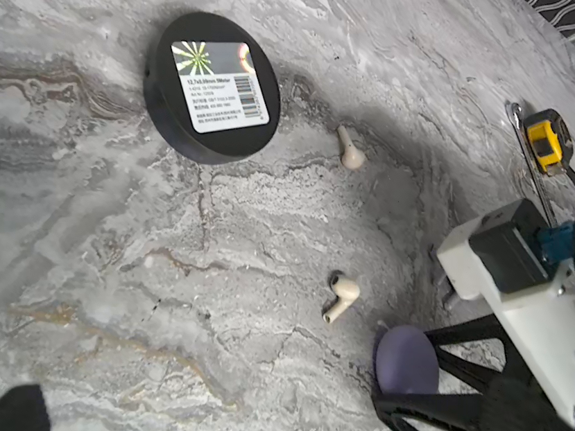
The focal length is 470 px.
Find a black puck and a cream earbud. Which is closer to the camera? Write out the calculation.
Black puck: pixel (209, 81), depth: about 25.7 cm
Cream earbud: pixel (344, 286), depth: about 29.3 cm
Comparison: 25.7 < 29.3
Closer: black puck
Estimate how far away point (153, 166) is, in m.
0.245
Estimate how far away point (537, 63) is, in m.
0.684
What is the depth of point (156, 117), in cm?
24.8
